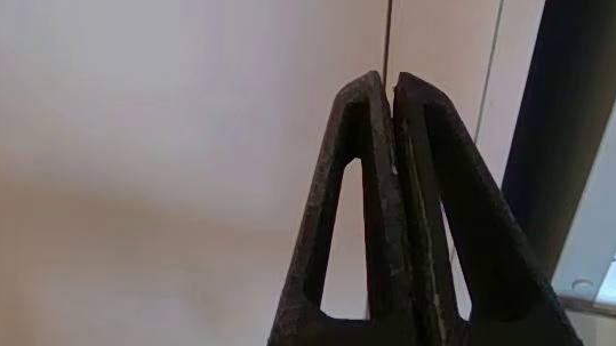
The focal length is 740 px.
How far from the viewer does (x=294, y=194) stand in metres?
0.445

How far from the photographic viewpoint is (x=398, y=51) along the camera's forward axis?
1.170ft

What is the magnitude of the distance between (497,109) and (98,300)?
13.82 inches

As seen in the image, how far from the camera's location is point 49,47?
15.70 inches

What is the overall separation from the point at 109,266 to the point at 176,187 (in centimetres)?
11.5

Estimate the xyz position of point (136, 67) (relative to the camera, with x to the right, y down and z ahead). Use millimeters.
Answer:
(-92, -57, 397)

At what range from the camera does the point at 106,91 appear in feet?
1.359

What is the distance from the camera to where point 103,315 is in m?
0.590

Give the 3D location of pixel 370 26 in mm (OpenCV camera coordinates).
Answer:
(31, -70, 350)

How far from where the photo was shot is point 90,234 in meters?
0.515

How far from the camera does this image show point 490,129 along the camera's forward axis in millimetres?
379

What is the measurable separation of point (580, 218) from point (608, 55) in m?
0.103

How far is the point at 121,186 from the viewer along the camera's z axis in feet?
1.548

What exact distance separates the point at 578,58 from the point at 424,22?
8.2 cm

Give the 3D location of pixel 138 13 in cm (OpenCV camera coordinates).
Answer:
(-8.5, -8.1, 37.1)

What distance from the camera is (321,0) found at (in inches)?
13.54

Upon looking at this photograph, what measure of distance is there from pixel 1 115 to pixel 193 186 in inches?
4.81
